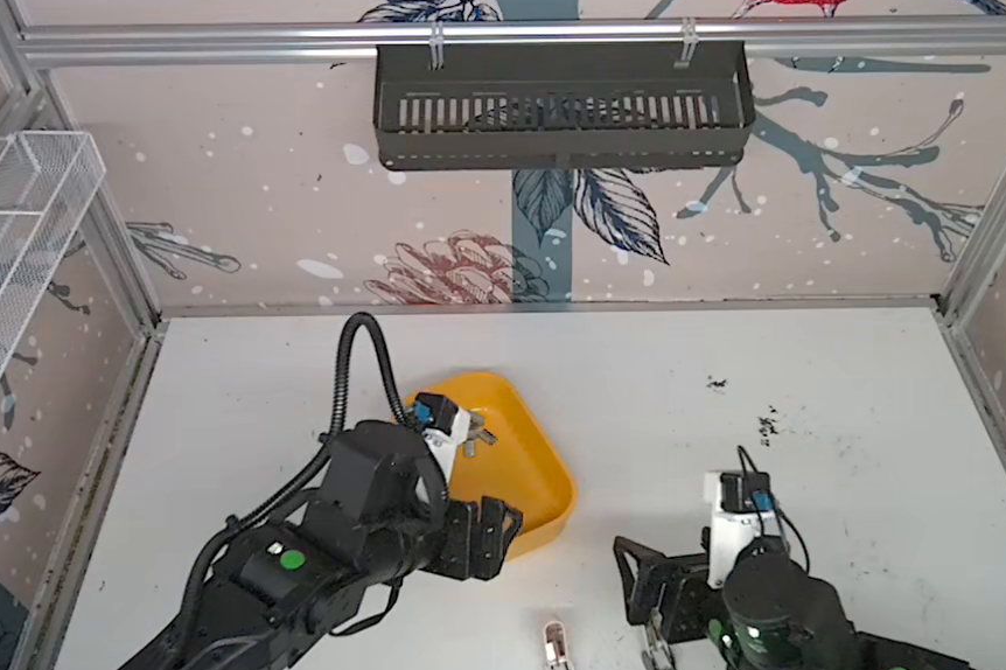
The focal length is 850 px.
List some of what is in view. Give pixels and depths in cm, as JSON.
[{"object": "black hanging wire basket", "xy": [690, 104], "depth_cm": 95.2}]
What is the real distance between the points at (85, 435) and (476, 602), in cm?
60.3
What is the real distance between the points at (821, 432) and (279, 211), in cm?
77.7
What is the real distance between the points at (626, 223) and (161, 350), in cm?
68.1
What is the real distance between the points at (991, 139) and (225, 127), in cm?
96.3
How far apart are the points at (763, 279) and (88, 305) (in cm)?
95.1
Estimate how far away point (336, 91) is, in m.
1.015
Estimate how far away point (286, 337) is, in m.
1.204
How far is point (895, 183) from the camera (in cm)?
112.8
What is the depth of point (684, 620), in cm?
67.4
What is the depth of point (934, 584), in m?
0.949
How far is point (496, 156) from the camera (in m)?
0.925
